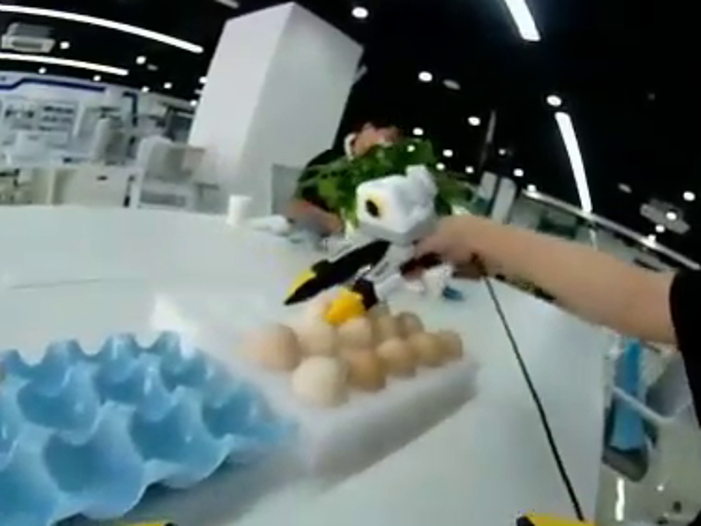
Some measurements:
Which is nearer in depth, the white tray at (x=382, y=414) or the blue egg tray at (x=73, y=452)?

blue egg tray

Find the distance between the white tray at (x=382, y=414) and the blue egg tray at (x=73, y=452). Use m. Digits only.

0.208

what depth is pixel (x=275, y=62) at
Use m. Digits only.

3.183

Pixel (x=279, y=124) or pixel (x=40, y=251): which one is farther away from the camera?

pixel (x=279, y=124)

